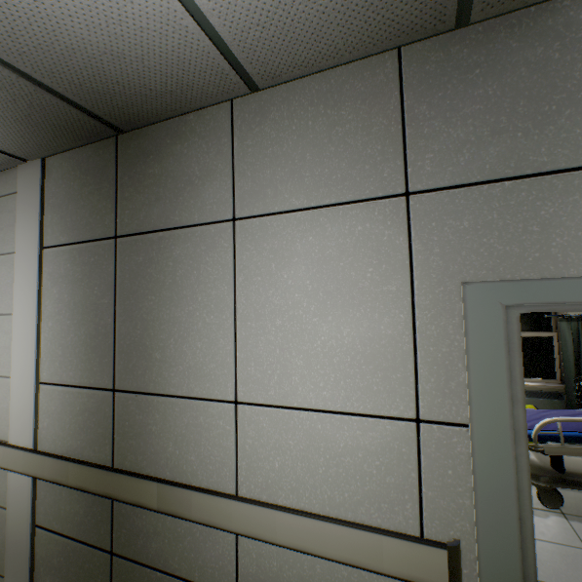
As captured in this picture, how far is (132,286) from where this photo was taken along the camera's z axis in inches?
80.0

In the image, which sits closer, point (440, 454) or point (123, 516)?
point (440, 454)

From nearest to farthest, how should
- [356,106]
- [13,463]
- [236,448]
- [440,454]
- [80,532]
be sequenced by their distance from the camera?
1. [440,454]
2. [356,106]
3. [236,448]
4. [80,532]
5. [13,463]

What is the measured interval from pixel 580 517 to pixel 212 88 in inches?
190

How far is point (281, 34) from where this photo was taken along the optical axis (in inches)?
53.3

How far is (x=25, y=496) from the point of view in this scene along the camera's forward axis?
7.55 feet

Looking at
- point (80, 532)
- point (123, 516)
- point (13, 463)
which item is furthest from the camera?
point (13, 463)

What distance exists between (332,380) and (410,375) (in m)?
0.36

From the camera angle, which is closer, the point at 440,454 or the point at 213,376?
the point at 440,454

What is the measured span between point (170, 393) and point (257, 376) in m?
0.61

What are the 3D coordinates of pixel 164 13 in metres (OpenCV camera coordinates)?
(-0.50, -1.11, 1.26)

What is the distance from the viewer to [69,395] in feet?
7.27

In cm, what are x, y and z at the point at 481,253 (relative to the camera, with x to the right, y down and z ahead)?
(79, -15, 127)

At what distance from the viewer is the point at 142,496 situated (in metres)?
1.84

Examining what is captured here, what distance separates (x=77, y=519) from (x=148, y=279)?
169cm

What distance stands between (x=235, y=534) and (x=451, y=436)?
48.7 inches

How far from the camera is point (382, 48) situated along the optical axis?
4.67 ft

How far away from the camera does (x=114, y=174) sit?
7.03 ft

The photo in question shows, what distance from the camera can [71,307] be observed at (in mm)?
2252

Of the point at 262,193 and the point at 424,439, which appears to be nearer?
the point at 424,439

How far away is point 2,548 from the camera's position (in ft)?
7.93

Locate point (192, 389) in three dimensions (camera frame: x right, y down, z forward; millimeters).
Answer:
(-563, 566, 1811)

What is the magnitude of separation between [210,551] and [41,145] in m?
2.82
